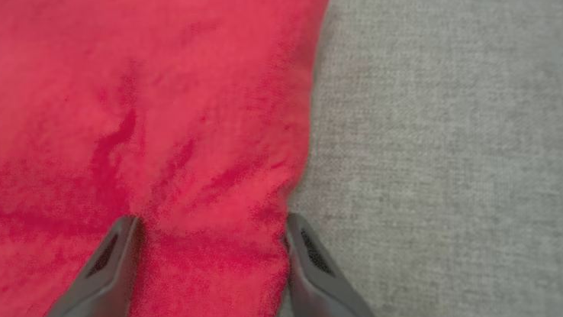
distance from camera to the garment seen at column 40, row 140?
Approximately 9.0 centimetres
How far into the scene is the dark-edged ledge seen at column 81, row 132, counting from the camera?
No dark-edged ledge in view, so I can't say.
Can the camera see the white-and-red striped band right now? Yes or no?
No
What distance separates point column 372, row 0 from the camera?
Approximately 13.1 centimetres
